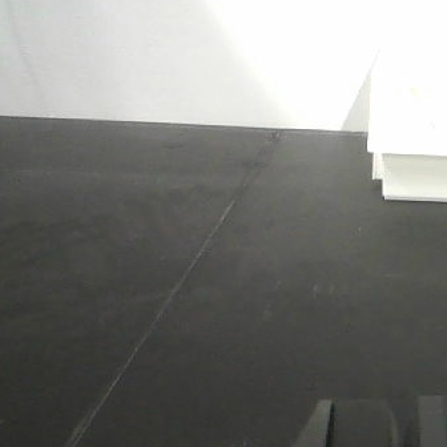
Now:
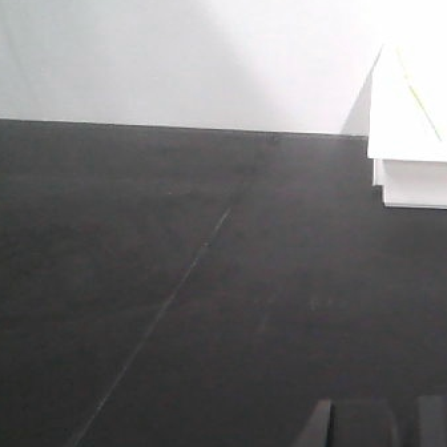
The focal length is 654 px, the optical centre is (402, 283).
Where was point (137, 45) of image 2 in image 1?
[142, 44]
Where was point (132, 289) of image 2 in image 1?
[140, 277]
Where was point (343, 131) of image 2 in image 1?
[344, 127]
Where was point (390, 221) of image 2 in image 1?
[389, 213]
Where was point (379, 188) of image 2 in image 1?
[379, 181]
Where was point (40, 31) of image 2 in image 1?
[47, 30]
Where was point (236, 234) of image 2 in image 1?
[240, 226]
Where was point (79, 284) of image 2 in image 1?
[89, 272]
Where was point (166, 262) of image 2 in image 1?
[173, 252]
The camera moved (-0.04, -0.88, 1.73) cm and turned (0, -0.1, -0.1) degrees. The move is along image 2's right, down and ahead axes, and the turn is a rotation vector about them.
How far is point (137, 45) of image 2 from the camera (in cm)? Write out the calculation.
Match in image 1: (142, 44)
Lens distortion: small
Without the rotation = (142, 44) rotated by (0, 0.1, 0.1) degrees = (144, 44)
Parallax in x = 144 - 137 = 7 px, too small to triangulate
Depth by eye: about 74.1 cm
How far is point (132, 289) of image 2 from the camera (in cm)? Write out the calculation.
Match in image 1: (140, 277)
Lens distortion: small
Without the rotation = (140, 277) rotated by (0, 0.1, 0.1) degrees = (141, 277)
Parallax in y = 277 - 289 = -12 px
Pixels from centre = 277 - 283 = -6 px
Depth = (focal length * move down - pixels from centre * move ahead) / parallax = (654 * (-0.88) - (-6) * 1.73) / (-12) = (-575.52 - (-10.38)) / (-12) = -565.14 / (-12) = 47.1 cm
